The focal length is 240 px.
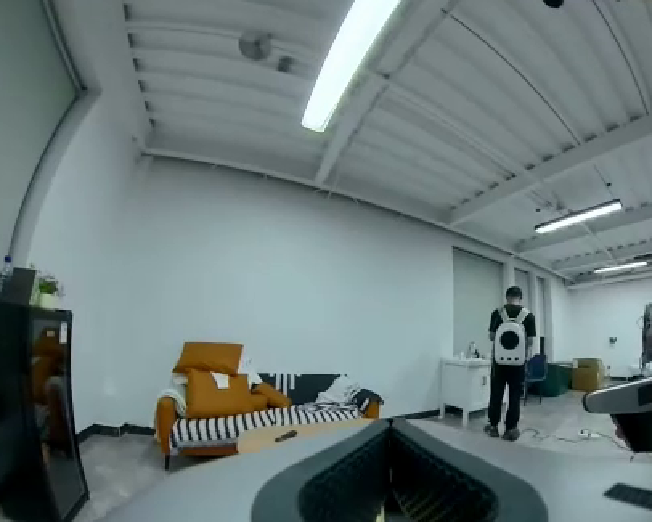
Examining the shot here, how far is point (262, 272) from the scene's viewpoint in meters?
2.498

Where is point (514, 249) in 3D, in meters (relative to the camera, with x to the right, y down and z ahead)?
(3.382, -0.332, 3.626)

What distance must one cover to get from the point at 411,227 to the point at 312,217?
4.484 ft

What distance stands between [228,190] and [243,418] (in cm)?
218.1

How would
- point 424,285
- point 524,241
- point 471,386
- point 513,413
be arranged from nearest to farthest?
point 513,413 → point 471,386 → point 424,285 → point 524,241

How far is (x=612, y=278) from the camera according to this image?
3.131m

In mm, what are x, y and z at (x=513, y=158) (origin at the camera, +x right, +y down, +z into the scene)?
(1795, -1134, 1959)

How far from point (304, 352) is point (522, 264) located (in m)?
4.617

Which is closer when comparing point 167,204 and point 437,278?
point 167,204

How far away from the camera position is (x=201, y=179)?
2.570 meters

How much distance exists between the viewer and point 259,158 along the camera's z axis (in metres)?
2.596

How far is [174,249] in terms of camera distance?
7.573ft

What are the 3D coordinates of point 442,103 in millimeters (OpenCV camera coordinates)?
(851, -1309, 1690)

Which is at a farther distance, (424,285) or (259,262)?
(424,285)

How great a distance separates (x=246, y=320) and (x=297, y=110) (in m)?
1.944

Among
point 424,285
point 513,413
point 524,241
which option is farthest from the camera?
point 524,241

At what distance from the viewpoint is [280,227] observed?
2.679 metres

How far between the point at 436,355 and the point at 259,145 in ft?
10.640

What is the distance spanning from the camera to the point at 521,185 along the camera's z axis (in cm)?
211.1

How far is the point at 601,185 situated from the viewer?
5.689 ft

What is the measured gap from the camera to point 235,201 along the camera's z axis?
2.615 meters

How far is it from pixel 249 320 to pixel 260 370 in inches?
19.27

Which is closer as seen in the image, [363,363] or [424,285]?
[363,363]
